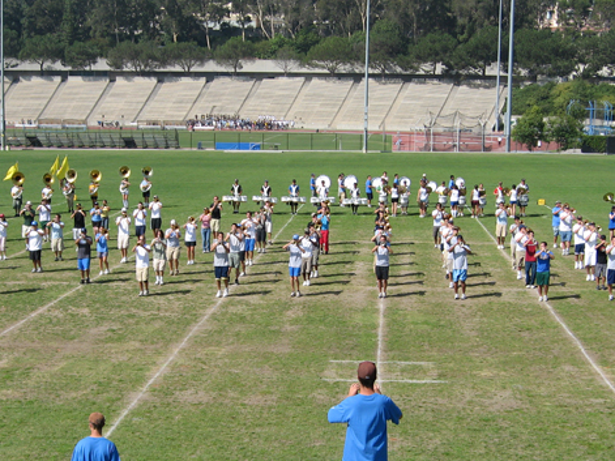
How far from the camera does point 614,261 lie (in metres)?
21.2

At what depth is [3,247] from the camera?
87.4ft

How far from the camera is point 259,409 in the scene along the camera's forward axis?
548 inches

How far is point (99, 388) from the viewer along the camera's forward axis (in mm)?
14925

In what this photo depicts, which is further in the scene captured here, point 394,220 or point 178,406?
point 394,220

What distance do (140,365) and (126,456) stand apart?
4.55 m

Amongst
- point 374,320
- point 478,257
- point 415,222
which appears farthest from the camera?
point 415,222

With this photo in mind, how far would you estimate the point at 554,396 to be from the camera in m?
14.5

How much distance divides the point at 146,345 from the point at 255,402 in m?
4.24

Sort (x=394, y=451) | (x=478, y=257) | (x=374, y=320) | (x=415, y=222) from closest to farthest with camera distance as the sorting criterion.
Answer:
(x=394, y=451) < (x=374, y=320) < (x=478, y=257) < (x=415, y=222)

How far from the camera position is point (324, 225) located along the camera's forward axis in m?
26.5

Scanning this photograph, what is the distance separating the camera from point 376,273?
21932 millimetres

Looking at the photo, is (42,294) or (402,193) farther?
(402,193)

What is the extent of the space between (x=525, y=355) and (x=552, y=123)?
177 feet

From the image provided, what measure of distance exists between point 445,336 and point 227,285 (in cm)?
646

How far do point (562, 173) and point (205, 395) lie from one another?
39.4m

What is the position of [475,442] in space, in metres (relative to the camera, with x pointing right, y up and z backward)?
(2.38, -2.99, -12.47)

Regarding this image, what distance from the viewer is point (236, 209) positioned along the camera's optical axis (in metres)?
35.4

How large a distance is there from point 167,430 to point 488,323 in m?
8.95

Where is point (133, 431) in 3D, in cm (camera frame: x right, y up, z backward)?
(-253, -293, -1287)

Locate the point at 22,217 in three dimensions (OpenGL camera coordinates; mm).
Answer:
(-10911, 493, -34197)

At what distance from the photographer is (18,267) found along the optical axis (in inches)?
1011

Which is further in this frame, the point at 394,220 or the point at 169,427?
the point at 394,220
